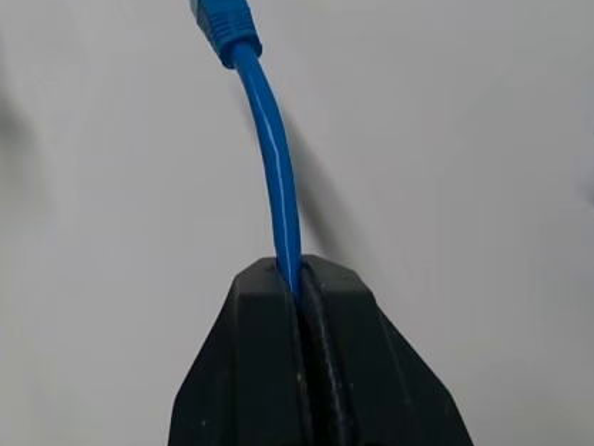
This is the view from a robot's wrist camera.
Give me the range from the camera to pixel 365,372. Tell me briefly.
Close to 0.067 metres.
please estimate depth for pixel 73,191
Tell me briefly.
Roughly 0.183 metres.
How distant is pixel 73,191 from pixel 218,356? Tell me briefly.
Roughly 0.134 metres.
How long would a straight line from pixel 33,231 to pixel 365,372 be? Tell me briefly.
About 0.146 metres, straight-line.
